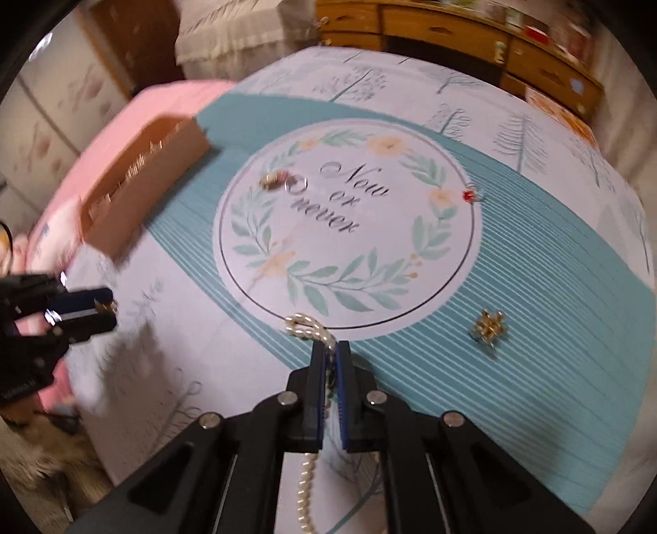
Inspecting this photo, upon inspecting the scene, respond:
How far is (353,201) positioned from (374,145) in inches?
2.63

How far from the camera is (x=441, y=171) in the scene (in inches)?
6.71

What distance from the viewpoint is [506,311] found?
0.13 meters

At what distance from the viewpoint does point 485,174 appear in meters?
0.16

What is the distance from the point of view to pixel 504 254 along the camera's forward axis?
0.14 metres

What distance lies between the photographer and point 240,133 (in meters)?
0.23

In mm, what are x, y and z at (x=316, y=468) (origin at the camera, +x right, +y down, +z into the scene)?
(-7, 103, 112)

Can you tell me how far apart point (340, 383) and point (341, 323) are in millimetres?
53

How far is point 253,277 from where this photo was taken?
0.16 meters

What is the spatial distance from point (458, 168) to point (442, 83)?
0.18m

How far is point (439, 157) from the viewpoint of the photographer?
17.6 centimetres

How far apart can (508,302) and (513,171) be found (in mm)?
126

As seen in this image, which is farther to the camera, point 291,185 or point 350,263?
point 291,185

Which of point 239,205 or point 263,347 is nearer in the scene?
point 263,347

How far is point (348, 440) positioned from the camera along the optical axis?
0.07 meters

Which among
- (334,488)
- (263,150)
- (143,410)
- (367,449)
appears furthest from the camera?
(263,150)

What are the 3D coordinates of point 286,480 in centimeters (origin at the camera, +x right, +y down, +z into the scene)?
(-2.5, 11.4, 11.1)

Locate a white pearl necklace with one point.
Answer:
(306,327)
